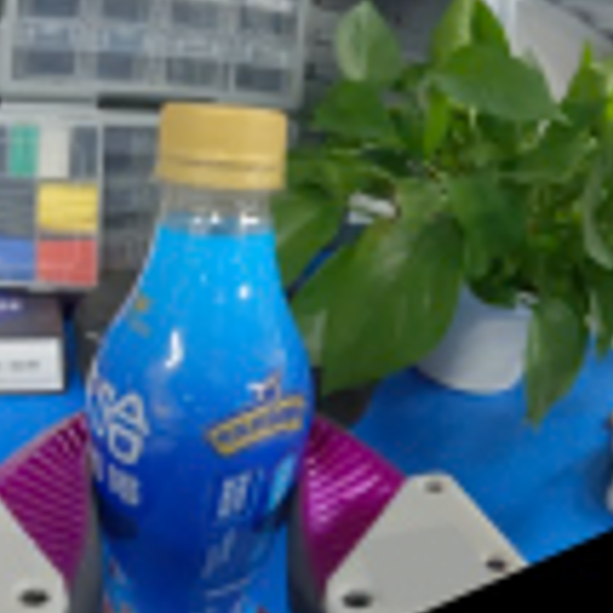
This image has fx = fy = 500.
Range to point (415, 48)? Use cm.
65.1 centimetres
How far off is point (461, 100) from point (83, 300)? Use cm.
27.4 centimetres
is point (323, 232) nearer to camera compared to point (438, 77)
no
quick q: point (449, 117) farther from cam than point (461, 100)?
yes
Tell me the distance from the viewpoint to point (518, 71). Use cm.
25.3 centimetres
